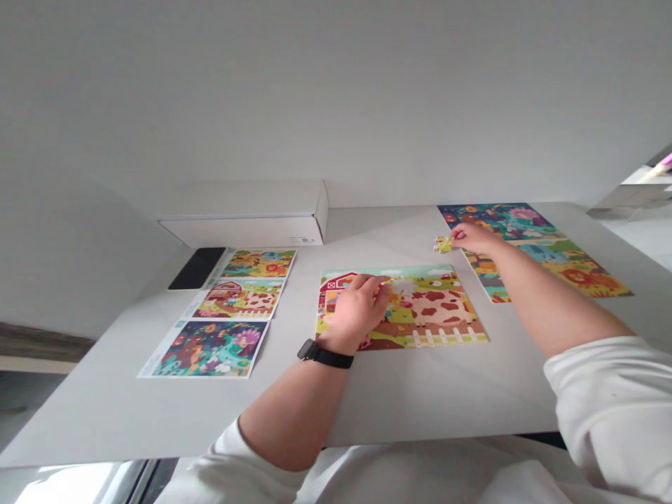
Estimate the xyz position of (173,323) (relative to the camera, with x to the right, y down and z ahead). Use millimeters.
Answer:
(-314, 189, 484)

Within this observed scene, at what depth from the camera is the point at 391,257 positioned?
1.804ft

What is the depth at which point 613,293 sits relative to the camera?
396 mm

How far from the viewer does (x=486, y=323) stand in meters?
0.382

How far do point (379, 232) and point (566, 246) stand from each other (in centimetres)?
51.8

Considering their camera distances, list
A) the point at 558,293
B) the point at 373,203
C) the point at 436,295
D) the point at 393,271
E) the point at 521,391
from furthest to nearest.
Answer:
1. the point at 373,203
2. the point at 393,271
3. the point at 436,295
4. the point at 521,391
5. the point at 558,293

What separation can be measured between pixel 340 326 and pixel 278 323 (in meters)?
0.155

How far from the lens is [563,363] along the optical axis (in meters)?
0.223

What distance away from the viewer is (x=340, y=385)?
30.5 cm

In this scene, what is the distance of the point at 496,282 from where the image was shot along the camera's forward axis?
0.450 m

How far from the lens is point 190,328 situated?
0.471 m

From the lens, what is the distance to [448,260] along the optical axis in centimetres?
51.9

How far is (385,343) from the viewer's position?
0.383m

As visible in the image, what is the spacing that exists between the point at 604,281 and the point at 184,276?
38.85 inches

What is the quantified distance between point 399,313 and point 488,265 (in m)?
0.282

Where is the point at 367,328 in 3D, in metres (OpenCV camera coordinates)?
(0.053, 0.165, 0.347)

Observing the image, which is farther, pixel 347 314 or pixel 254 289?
pixel 254 289

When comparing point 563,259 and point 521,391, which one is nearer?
point 521,391

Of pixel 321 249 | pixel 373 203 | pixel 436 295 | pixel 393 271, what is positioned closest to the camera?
pixel 436 295

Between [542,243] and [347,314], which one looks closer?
[347,314]

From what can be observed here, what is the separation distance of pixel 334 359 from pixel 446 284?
311 millimetres

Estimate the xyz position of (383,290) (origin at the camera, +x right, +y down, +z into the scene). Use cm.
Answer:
(8.7, 9.2, 38.2)

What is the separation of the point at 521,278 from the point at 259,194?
0.721 meters
